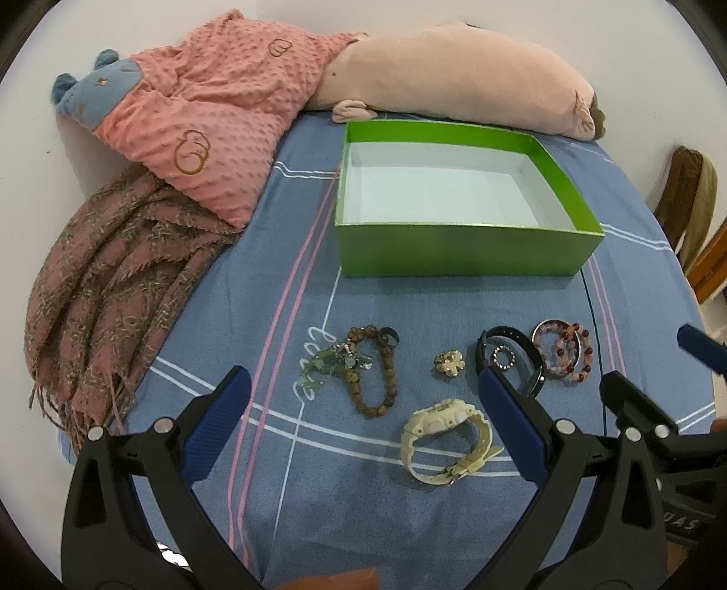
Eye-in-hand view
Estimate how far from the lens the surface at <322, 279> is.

27.3 centimeters

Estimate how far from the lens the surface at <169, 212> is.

25.2 centimeters

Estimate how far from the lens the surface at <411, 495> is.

16.4 centimeters

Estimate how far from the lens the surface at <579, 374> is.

19.5 centimeters

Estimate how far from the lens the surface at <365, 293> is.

26.3 centimeters

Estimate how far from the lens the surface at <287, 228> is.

31.4 centimeters

